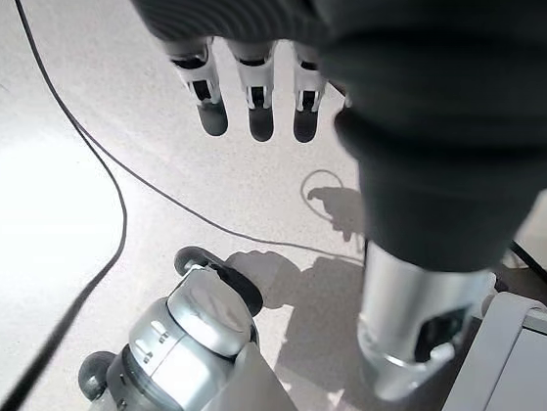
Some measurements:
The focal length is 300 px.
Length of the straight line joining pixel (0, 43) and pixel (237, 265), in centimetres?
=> 55.8
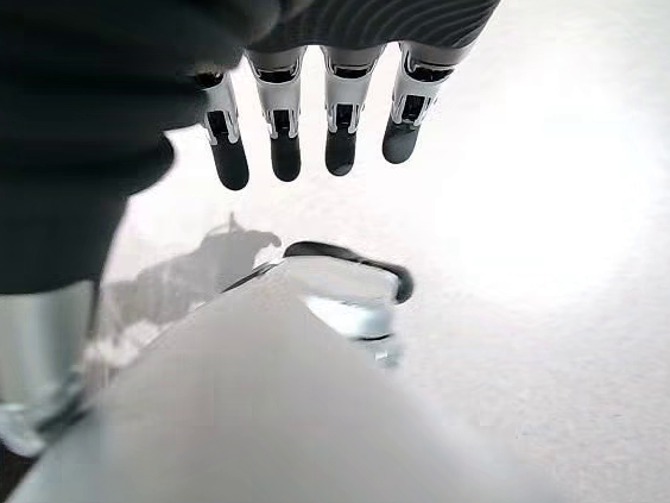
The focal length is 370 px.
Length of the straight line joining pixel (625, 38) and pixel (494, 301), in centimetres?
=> 36.0
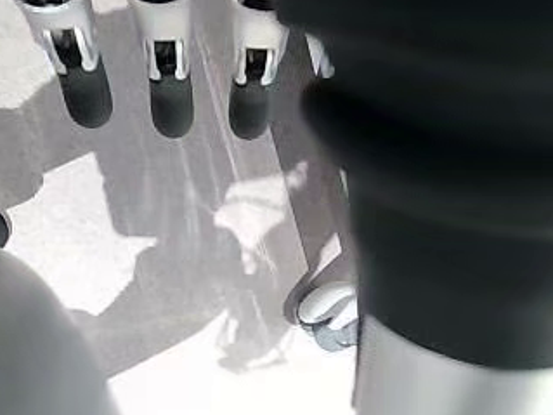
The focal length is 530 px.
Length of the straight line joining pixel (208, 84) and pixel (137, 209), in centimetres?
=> 18.6
